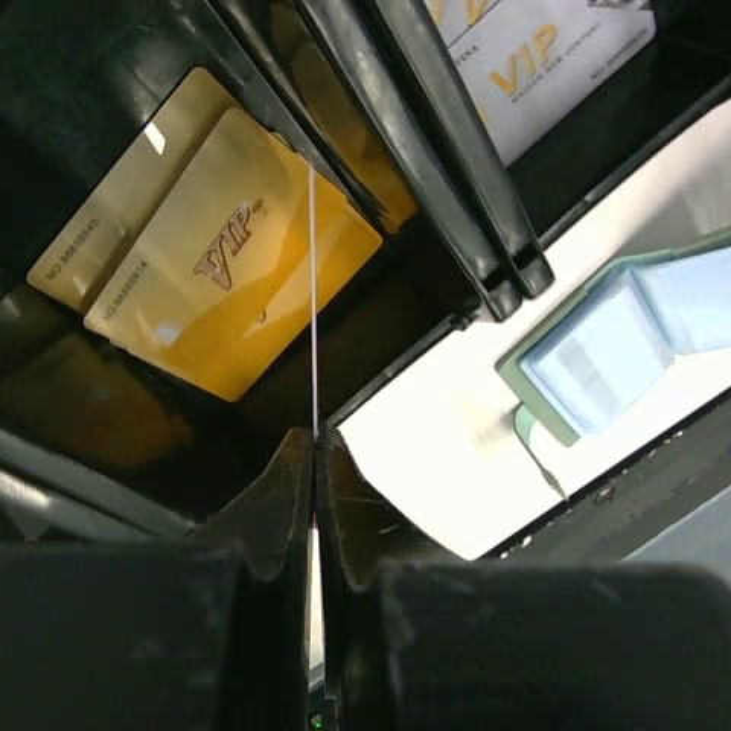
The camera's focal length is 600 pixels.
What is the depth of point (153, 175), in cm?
18.1
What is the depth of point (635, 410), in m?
0.38
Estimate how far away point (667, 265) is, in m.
0.28
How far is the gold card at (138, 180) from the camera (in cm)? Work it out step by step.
Actual size ≈ 8.5 cm
Edges: (53, 297), (214, 77)
Size in the image = √((214 - 53)² + (297 - 77)²) = 273 px
Depth = focal length · actual size / size in the image = 600 · 8.5 / 273 = 18.7 cm
